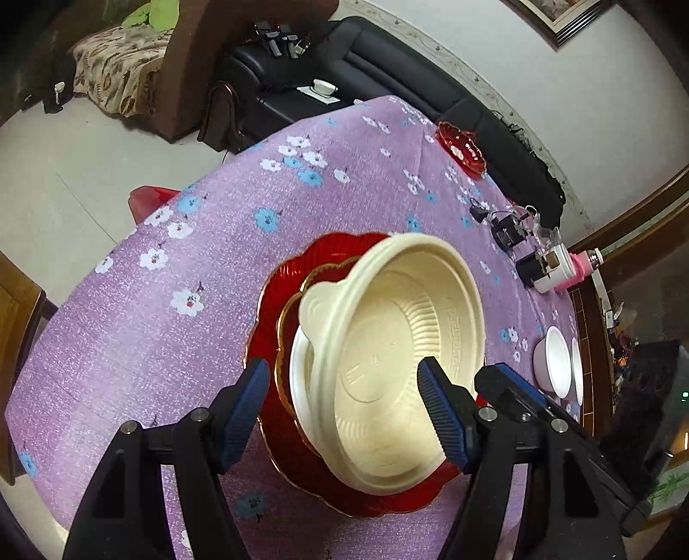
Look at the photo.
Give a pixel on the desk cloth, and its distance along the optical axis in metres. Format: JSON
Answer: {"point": [173, 259], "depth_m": 0.153}
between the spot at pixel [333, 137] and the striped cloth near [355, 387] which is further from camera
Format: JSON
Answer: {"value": null}
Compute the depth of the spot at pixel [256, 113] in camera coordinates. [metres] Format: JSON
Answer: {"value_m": 0.897}
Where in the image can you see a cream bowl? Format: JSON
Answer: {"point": [388, 345]}
